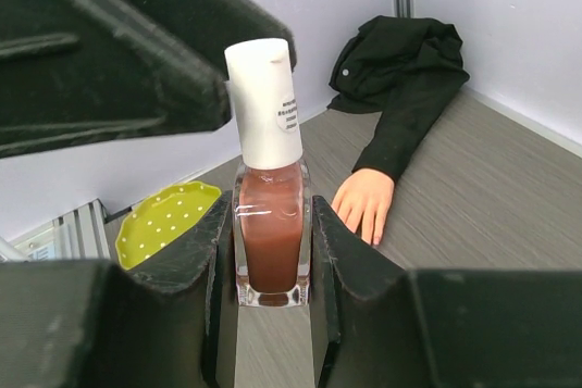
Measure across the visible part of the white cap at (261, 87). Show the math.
Real span ≈ 3.2 cm
Endpoints: (255, 40), (273, 169)
Span in pixels = √((273 - 255)² + (169 - 40)²) = 130 px
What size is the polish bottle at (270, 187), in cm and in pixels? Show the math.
Real span ≈ 7.0 cm
Endpoints: (264, 39), (276, 305)
Span in pixels = √((276 - 264)² + (305 - 39)²) = 266 px
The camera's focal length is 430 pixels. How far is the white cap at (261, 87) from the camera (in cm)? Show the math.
Distance from the camera = focal length · real span / span in pixels = 430 · 3.2 / 130 = 10.6 cm
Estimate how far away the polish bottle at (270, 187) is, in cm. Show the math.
Distance from the camera = focal length · real span / span in pixels = 430 · 7.0 / 266 = 11.3 cm
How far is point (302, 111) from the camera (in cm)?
92.2
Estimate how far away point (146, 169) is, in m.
0.84
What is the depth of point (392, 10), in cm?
89.8
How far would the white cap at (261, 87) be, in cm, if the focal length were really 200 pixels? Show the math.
Distance from the camera = focal length · real span / span in pixels = 200 · 3.2 / 130 = 4.9 cm
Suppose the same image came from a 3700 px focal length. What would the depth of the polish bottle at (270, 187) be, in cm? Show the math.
Distance from the camera = focal length · real span / span in pixels = 3700 · 7.0 / 266 = 97.4 cm
